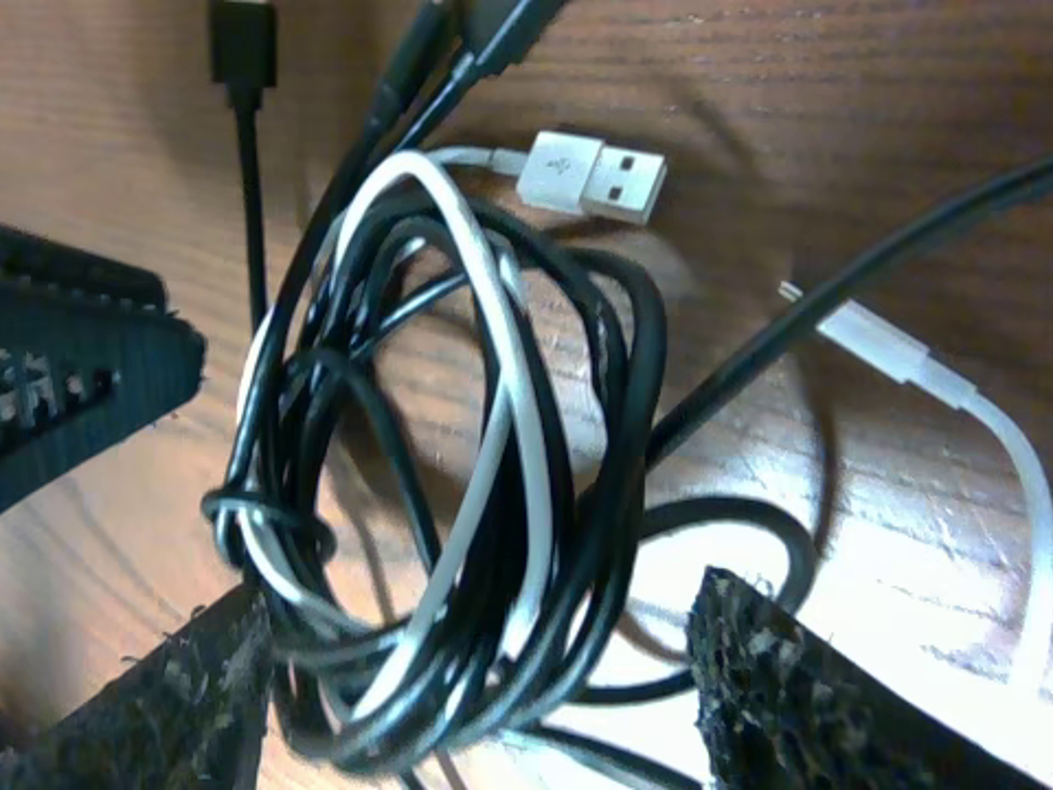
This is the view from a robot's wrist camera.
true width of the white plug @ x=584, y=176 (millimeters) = 14
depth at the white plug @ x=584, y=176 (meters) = 0.137
